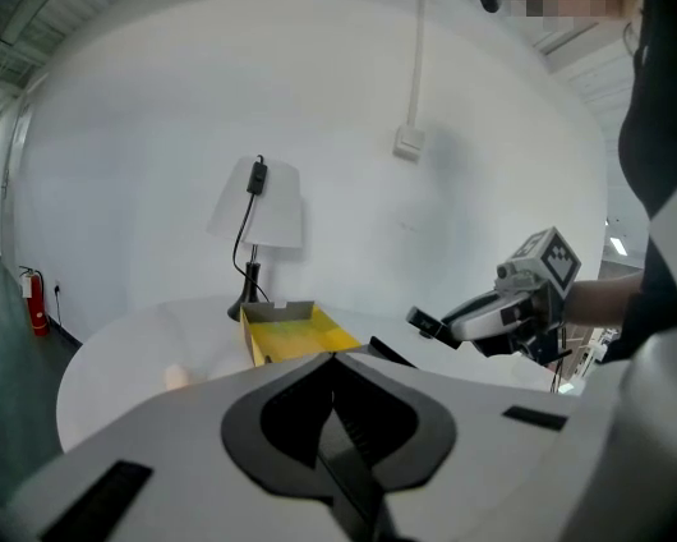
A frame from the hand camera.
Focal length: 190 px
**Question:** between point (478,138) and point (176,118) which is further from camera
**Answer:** Point (478,138)

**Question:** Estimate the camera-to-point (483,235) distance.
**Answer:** 64.5 cm

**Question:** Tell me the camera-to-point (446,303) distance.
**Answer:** 68.8 cm

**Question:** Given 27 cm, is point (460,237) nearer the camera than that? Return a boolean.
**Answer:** False

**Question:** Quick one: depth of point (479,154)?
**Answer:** 57.3 cm

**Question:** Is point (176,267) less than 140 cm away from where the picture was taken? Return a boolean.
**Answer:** True

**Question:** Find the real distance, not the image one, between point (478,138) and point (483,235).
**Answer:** 38.2 cm

